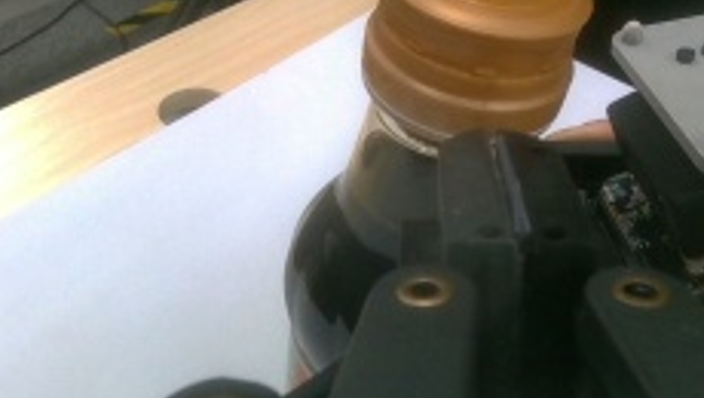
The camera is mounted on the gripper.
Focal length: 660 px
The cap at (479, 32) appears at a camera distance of 11.9 cm.
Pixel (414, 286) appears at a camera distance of 7.4 cm.
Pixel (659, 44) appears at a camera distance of 16.5 cm.
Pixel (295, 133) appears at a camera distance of 44.4 cm.
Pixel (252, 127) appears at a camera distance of 44.3 cm.
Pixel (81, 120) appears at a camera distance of 46.1 cm.
